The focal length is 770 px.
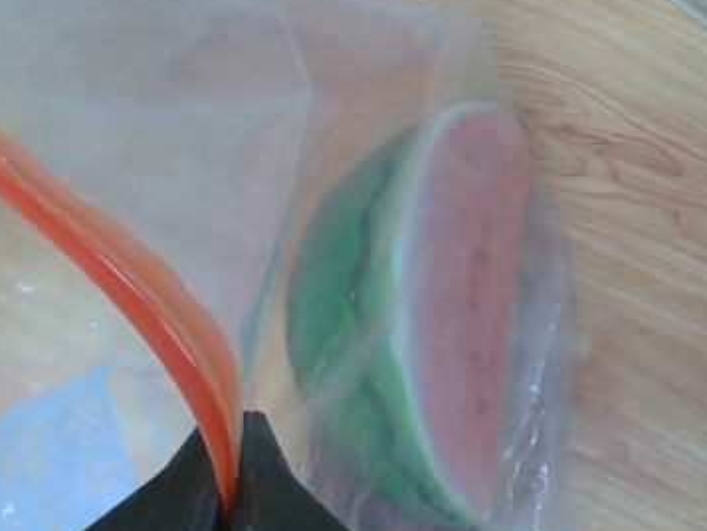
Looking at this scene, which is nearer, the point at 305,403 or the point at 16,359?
the point at 305,403

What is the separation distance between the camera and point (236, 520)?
0.09m

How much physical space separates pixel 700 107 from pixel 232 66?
197 mm

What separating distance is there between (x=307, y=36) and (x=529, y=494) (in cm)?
21.8

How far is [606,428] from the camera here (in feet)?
1.07

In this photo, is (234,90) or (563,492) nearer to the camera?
(563,492)

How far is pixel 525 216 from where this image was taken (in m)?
0.34

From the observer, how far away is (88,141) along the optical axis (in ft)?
1.14

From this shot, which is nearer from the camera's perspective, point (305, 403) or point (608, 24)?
point (305, 403)

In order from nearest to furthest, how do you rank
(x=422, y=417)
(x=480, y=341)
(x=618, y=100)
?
(x=422, y=417) < (x=480, y=341) < (x=618, y=100)

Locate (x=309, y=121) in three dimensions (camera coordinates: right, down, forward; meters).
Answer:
(-0.020, -0.062, 0.340)

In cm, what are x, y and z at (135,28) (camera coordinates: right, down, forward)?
(-10.0, -10.8, 35.1)

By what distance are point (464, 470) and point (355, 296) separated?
8.0 cm

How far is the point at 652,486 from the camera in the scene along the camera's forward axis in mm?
322

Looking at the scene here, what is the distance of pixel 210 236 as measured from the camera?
0.34m

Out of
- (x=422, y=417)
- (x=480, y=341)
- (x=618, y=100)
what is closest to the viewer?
(x=422, y=417)

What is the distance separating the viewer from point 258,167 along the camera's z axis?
0.34 metres

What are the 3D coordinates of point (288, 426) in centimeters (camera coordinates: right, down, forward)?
(-2.8, 6.8, 32.0)

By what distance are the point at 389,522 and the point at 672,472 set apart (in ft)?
0.39

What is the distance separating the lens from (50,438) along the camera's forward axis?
1.110ft

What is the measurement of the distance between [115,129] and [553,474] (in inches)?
9.59

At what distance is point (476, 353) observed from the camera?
0.31 metres

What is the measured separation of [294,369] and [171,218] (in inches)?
3.45
